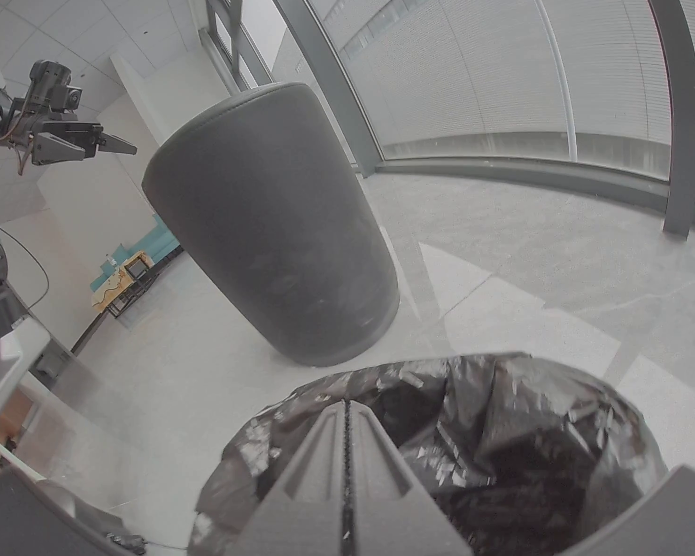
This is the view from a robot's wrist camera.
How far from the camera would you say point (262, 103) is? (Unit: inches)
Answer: 8.9 in.
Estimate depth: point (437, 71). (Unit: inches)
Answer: 27.2 in.
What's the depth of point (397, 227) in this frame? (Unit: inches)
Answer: 30.6 in.
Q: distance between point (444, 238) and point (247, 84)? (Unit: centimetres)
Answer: 355.5 cm.
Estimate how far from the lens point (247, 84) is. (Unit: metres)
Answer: 2.567 m.
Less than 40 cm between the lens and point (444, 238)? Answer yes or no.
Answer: No.
